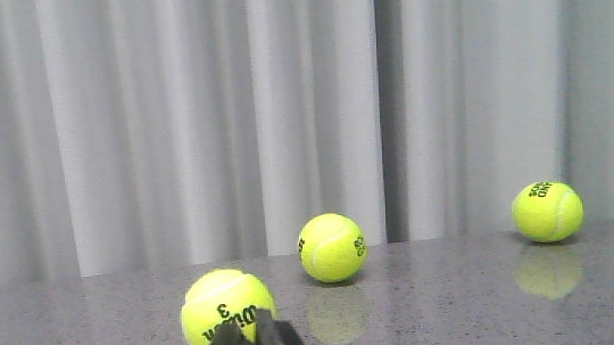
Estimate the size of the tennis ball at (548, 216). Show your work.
True size: about 6.4 cm
Edges: (548, 181), (548, 241)
Size in pixels = 241 - 181 = 60 px
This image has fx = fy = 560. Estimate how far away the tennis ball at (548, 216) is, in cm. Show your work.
Distance = focal length * true size / size in pixels = 560 * 6.4 / 60 = 59.7 cm
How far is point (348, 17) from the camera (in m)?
0.626
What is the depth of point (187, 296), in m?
0.399
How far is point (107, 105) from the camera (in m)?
0.663
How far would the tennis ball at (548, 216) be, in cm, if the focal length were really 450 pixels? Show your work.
Distance = focal length * true size / size in pixels = 450 * 6.4 / 60 = 48.0 cm
